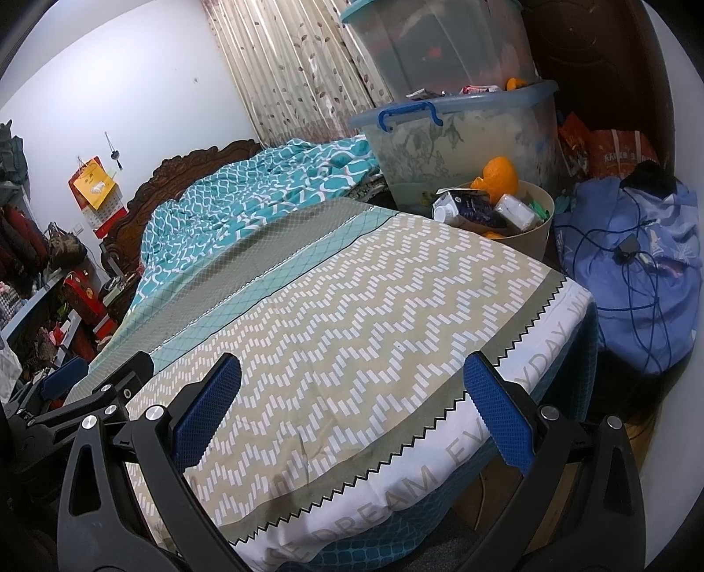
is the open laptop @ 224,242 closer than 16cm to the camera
not in this picture
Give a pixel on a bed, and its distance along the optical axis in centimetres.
361,281, 32.4cm
